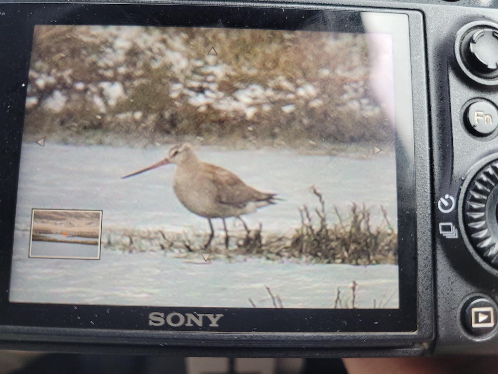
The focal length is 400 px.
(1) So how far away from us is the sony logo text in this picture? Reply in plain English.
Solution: Close to 0.066 metres.
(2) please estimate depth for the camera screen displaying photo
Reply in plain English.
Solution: About 0.066 metres from the camera.
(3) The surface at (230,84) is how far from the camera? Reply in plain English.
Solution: Maybe 0.067 metres.
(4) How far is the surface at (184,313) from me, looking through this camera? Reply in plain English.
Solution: 0.066 metres.
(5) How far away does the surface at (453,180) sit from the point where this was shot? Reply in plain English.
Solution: The camera is 0.066 metres from the surface at (453,180).
